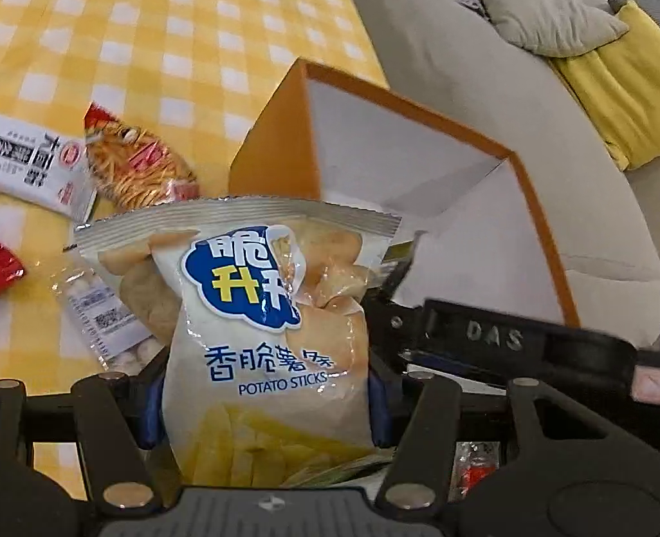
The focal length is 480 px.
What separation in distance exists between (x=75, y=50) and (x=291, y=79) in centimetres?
19.9

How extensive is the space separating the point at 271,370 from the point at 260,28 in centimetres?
45.6

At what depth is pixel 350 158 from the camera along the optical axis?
358 mm

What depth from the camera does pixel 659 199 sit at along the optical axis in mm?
930

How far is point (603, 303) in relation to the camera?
1.991ft

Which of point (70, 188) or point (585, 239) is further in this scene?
point (585, 239)

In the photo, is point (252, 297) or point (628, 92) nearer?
point (252, 297)

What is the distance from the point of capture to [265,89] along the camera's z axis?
16.46 inches

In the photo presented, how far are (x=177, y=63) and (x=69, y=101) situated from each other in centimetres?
11.2

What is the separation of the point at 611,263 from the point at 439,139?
1.696 feet

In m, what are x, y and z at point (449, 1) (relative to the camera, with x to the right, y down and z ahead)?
(0.274, -0.566, 0.897)

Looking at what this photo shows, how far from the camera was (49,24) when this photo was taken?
31.7 centimetres

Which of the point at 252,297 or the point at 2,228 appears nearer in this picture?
the point at 252,297

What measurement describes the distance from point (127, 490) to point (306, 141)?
0.680ft

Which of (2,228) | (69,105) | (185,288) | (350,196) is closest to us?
(185,288)

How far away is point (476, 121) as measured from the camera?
0.687 meters

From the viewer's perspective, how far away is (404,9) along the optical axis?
0.824m

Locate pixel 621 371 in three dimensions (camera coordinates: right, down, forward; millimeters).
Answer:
(101, 36, 140)

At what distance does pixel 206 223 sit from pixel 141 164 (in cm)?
14.7

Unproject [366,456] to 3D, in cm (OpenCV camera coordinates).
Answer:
(1.0, 4.9, 11.8)

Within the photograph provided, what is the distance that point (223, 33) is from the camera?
16.90 inches

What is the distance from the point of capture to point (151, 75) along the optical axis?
0.351 metres

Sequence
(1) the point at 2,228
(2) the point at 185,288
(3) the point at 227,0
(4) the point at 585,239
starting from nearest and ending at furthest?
(2) the point at 185,288
(1) the point at 2,228
(3) the point at 227,0
(4) the point at 585,239
